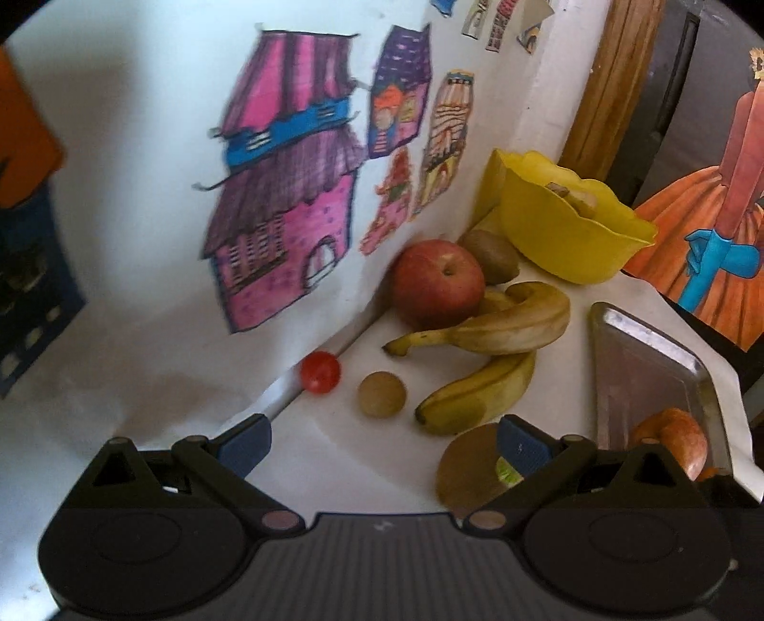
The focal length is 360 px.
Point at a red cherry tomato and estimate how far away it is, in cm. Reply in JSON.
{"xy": [320, 371], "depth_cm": 20.4}
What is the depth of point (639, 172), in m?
0.536
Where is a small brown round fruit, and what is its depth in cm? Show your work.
Position in the image: (382, 394)
Opposite edges: (356, 395), (406, 395)
Apparent size = 406 − 356 = 50 px
Actual size ≈ 3.0 cm
Distance from the camera = focal length × actual size ÷ apparent size = 360 × 3.0 ÷ 50 = 21.6 cm
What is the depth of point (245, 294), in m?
0.126
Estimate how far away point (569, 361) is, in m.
0.291
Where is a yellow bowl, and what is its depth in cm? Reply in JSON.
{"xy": [568, 234], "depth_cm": 31.6}
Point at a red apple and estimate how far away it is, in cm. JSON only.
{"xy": [438, 282], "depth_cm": 24.4}
